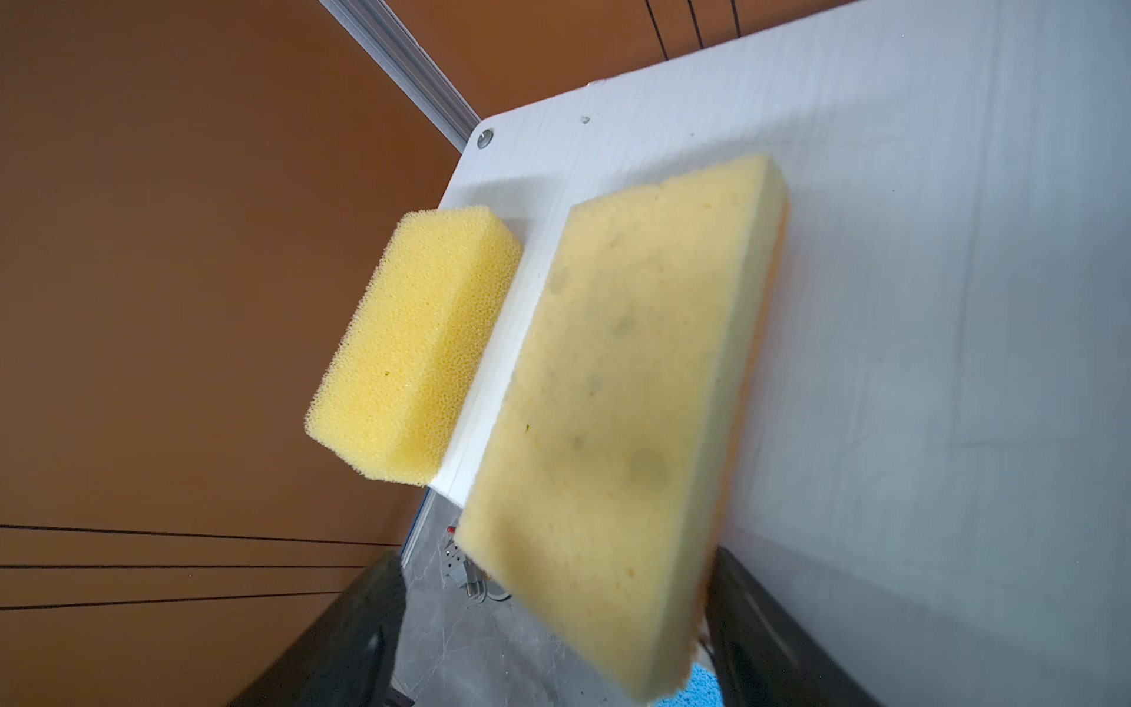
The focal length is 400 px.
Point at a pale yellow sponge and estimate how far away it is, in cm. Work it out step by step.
Position in the image: (618, 416)
Edge pixels: (565, 642), (664, 182)
Apparent size = √((664 - 565)² + (642 - 182)²) = 471 px
Physical size ≈ 11.8 cm
Distance from the camera = focal length · physical size / apparent size = 400 · 11.8 / 471 = 10.0 cm
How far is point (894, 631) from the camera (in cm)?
7.8
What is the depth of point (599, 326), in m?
0.12
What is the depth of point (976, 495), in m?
0.08
